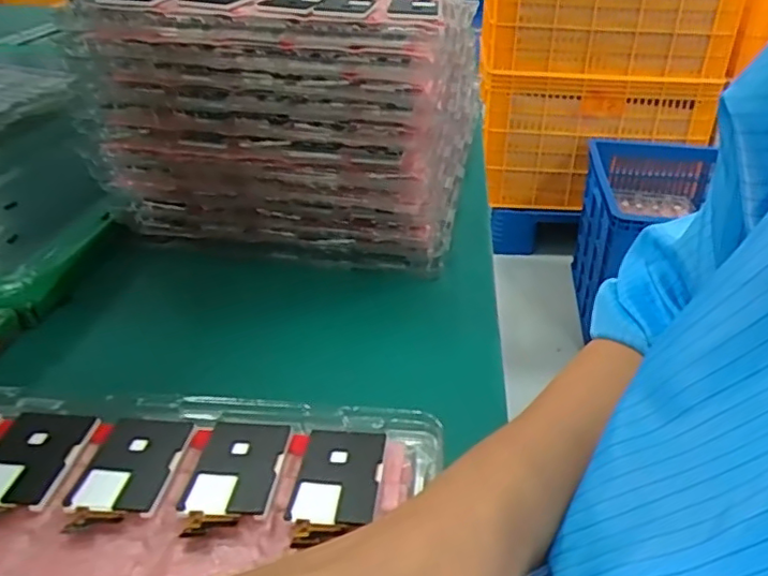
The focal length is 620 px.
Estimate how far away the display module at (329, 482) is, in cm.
26.1
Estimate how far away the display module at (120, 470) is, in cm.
26.2
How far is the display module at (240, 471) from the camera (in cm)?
26.2
